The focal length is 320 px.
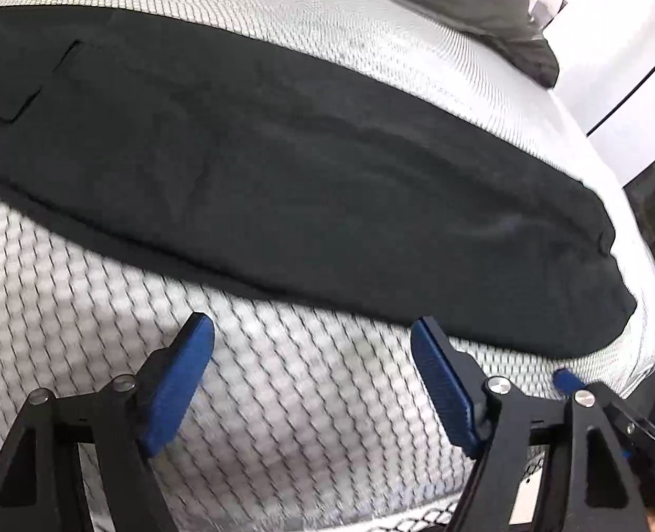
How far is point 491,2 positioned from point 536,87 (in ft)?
1.400

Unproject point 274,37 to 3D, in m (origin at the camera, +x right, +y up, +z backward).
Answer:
(-0.072, 0.315, -0.361)

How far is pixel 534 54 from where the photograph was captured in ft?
3.096

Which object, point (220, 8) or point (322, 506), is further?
point (220, 8)

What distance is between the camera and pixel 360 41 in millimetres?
465

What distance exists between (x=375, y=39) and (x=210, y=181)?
1.645ft

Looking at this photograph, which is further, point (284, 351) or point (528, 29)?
point (528, 29)

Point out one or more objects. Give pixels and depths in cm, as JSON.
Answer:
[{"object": "mattress", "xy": [294, 418], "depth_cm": 18.1}]

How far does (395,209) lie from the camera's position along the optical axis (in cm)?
27.2

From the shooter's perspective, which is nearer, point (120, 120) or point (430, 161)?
point (120, 120)

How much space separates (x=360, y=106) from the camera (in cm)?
32.8

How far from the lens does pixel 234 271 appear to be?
0.193 metres

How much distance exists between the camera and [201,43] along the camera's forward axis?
0.887 ft

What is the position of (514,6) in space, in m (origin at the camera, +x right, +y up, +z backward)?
(0.757, 0.987, -0.790)

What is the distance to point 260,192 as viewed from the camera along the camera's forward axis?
0.733 feet

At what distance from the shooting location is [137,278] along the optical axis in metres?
0.169

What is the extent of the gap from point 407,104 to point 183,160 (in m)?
0.303

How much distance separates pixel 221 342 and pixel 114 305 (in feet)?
0.223
